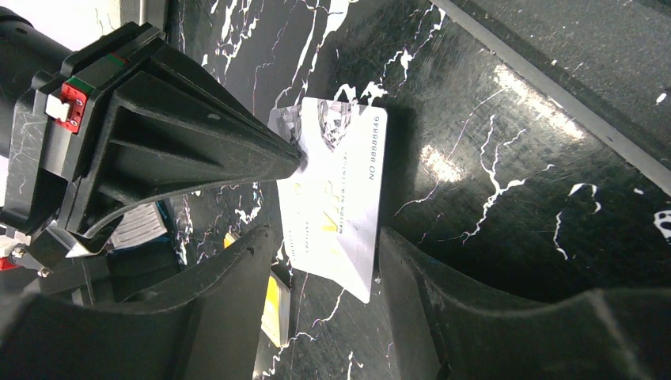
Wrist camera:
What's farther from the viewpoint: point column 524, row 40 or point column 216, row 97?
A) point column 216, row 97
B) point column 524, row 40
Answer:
A
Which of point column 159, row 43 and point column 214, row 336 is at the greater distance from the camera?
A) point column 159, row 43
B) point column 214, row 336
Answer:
A
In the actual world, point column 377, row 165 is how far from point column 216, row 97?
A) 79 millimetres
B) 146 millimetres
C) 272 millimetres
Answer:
A
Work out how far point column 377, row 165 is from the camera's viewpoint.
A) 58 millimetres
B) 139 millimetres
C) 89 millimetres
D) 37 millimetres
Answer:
B
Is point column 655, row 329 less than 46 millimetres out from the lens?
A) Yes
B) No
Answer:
A
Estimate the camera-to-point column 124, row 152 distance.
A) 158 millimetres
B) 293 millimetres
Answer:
A
